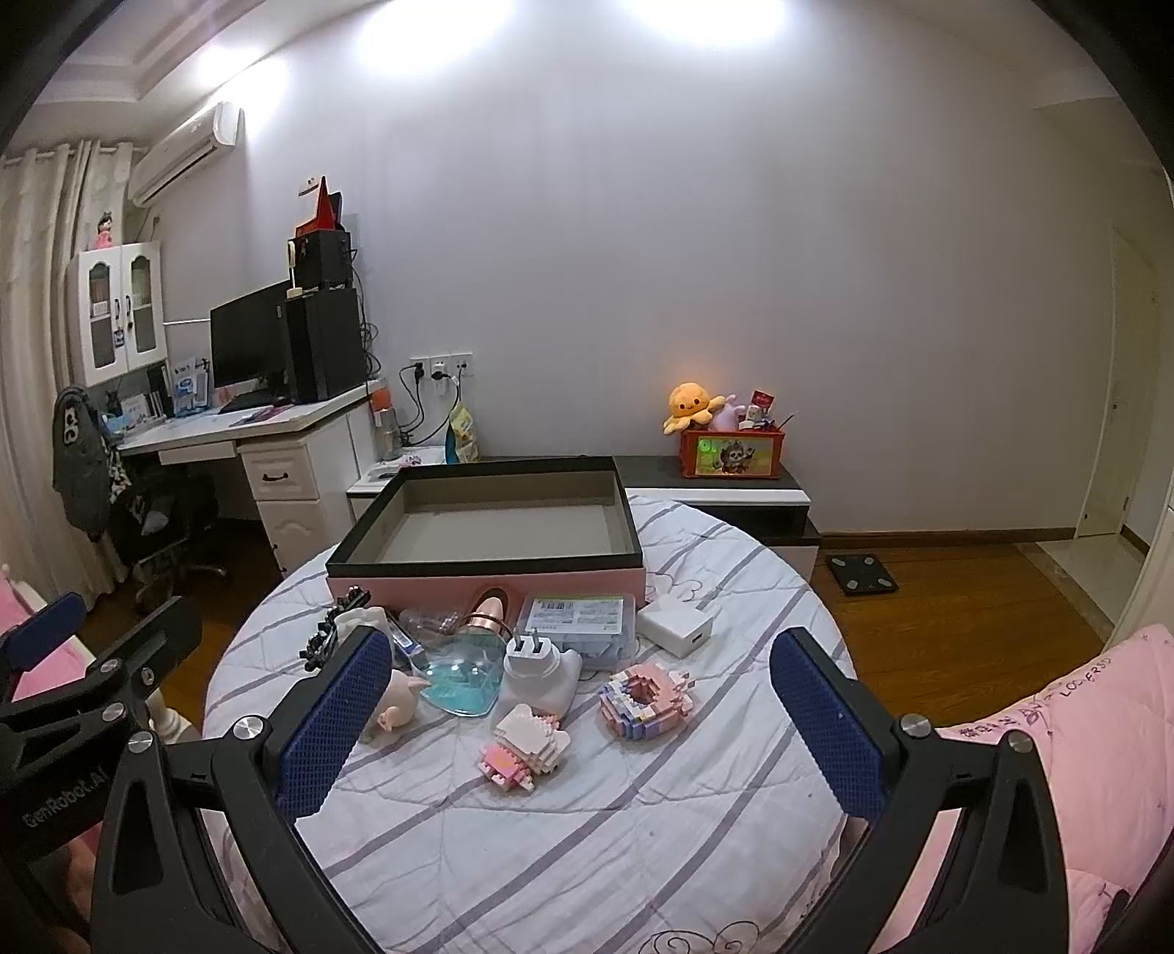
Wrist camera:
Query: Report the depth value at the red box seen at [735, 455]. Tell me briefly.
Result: Estimated at 1.38 meters.
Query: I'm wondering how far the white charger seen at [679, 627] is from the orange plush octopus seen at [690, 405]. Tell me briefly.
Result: Roughly 1.14 meters in a straight line.
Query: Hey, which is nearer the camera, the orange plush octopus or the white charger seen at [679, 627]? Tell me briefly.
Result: That would be the white charger.
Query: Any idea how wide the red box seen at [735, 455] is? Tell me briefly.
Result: It's about 0.15 meters across.
